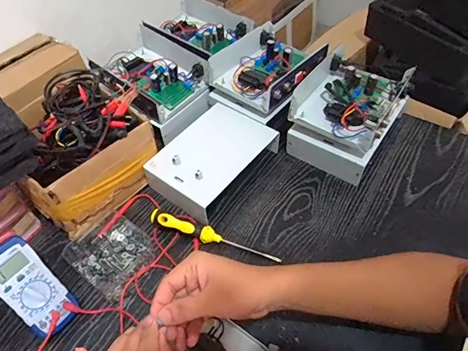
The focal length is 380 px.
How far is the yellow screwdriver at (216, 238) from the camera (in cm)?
59.7
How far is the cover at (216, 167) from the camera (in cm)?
67.8
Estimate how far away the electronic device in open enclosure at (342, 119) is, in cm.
69.6
